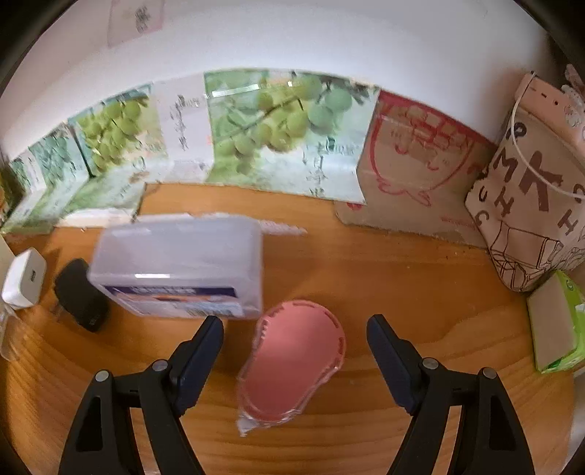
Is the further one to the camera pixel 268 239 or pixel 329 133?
pixel 329 133

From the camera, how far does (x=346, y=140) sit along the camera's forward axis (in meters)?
0.199

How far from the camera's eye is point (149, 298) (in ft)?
0.305

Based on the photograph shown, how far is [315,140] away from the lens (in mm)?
202

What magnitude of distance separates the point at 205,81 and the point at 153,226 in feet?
0.517

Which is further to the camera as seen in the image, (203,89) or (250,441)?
(203,89)

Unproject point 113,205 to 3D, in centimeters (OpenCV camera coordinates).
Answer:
(-18.8, -5.4, 17.2)

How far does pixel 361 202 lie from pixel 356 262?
0.068 metres

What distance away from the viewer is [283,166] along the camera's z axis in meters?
0.218

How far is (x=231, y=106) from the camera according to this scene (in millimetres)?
170

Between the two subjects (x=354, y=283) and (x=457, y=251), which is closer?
(x=354, y=283)

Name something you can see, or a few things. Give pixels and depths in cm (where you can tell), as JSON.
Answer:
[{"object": "patterned bag", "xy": [530, 208]}, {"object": "green pack", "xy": [556, 325]}, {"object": "translucent lidded box", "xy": [179, 267], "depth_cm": 8.0}]

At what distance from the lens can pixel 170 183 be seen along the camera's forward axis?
0.652 ft

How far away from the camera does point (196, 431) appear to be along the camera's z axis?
84 mm

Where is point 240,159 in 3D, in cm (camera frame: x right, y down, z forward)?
(-5.8, -10.4, 21.6)

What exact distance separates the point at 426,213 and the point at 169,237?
0.742 feet

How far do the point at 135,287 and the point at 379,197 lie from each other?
210 millimetres

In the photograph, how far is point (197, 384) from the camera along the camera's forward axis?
0.074 meters
